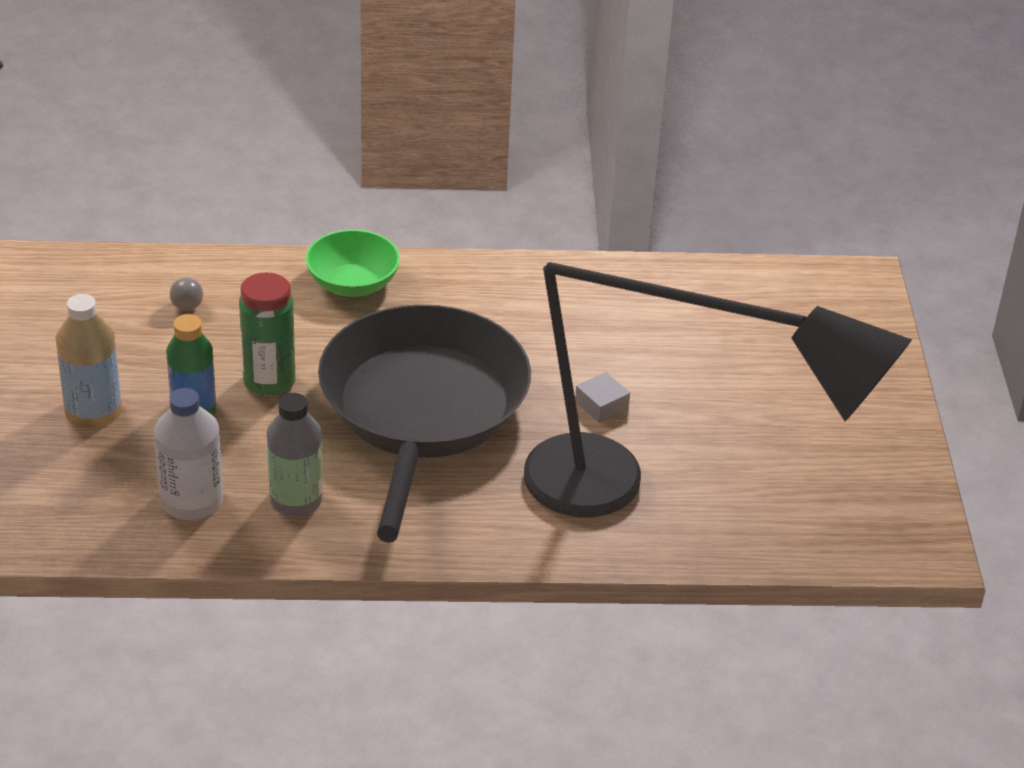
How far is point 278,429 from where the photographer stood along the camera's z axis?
7.418 ft

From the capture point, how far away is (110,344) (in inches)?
92.95

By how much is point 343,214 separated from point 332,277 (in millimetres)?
1488

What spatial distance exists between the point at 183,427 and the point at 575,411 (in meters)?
0.416

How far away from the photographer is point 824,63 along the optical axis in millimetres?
4583

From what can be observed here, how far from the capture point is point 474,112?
13.328ft

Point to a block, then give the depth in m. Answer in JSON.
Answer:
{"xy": [602, 397], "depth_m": 2.452}

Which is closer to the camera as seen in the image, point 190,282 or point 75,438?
point 75,438

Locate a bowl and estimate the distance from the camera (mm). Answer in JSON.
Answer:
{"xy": [352, 262], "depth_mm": 2656}

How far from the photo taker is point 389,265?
2.635 meters

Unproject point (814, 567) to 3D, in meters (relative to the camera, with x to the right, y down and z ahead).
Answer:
(0.319, 0.194, 2.295)

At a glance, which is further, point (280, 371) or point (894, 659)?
point (894, 659)

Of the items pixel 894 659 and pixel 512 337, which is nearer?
pixel 512 337

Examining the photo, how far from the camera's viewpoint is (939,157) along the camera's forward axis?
14.212ft

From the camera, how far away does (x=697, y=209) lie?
163.93 inches

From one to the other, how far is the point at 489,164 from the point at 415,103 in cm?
19.6

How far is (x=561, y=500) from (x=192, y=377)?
428 millimetres

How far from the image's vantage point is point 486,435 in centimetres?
239.8

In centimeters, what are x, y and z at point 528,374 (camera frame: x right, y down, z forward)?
(1.9, -1.1, 244.6)
